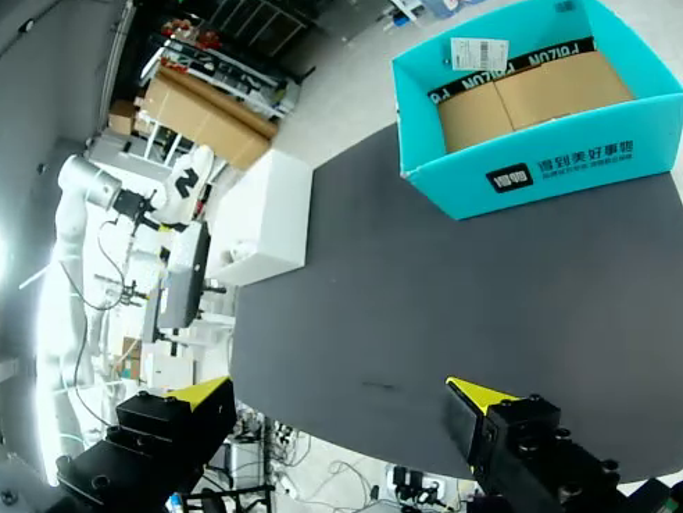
### What's the straight distance from the surface at (558,366) over to the surface at (210,335)?
11.9 ft.

### Camera-to-surface at (210,335) range?
10.7 ft.

### Is the separation between the surface at (404,45) and the camera under 3 ft? Yes or no?
No.

### Looking at this photo, what's the depth of the surface at (331,337)?
2.0 ft.

### How far is the surface at (558,366) from where the picture was taken?
0.9 ft.

